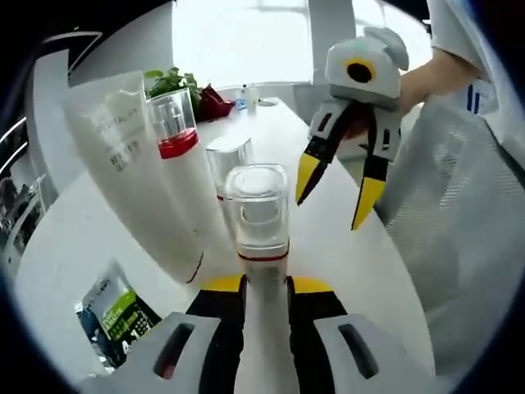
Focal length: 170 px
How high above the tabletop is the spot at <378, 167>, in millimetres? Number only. 97
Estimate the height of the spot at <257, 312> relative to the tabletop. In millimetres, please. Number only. 0
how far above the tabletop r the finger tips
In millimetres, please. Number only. 46
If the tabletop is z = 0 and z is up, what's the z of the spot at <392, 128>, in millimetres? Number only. 130
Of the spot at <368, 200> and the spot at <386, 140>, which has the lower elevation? spot at <368, 200>
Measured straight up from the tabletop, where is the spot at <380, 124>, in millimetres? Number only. 131
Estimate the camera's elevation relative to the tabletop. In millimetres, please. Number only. 162
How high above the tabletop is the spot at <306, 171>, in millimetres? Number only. 80
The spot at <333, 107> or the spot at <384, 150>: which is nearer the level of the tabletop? spot at <384, 150>
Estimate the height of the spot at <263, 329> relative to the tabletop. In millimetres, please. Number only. 0
